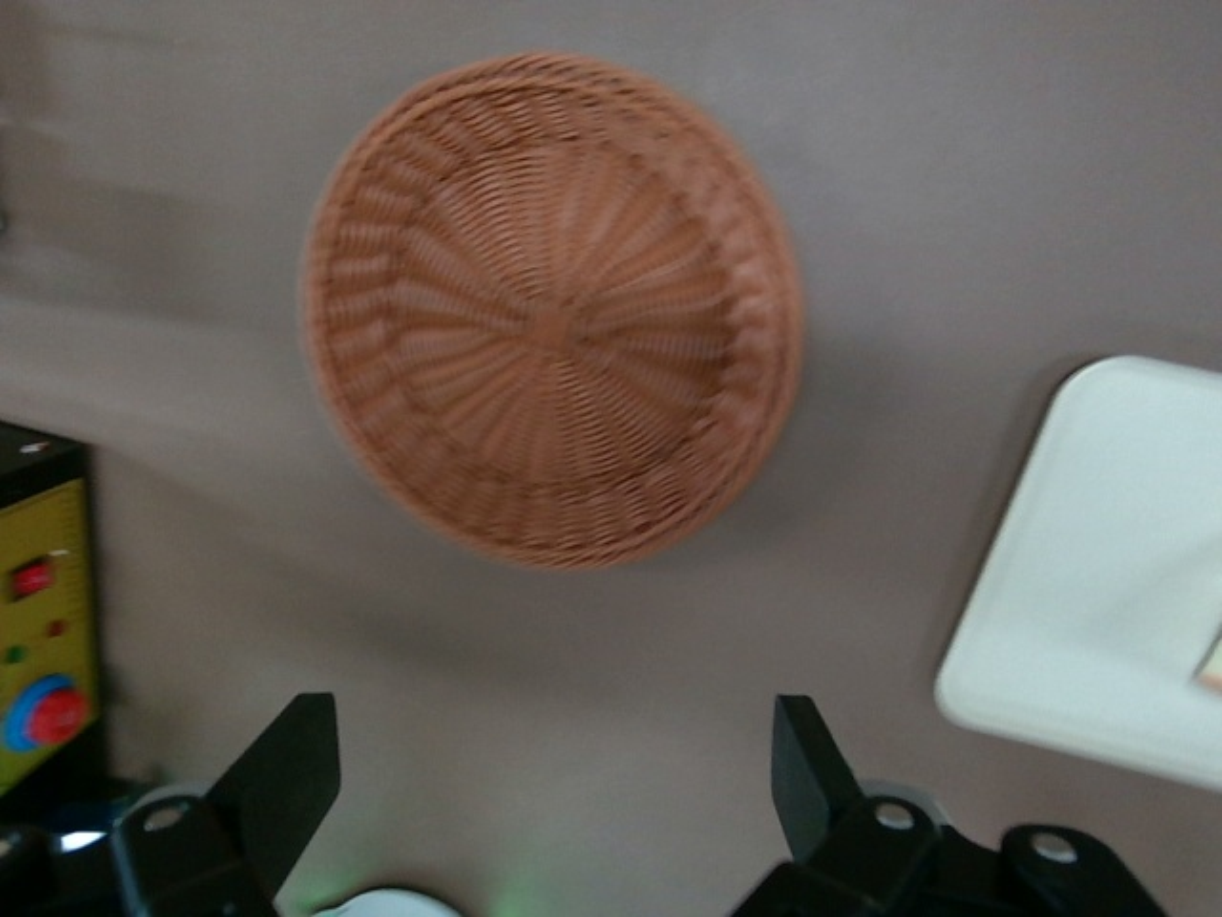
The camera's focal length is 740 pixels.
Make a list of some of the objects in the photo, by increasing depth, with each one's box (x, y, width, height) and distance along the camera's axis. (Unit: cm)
- round wicker basket: [306, 53, 496, 514], 46.6 cm
- white plastic tray: [938, 357, 284, 432], 48.4 cm
- yellow black control box: [0, 424, 105, 396], 60.1 cm

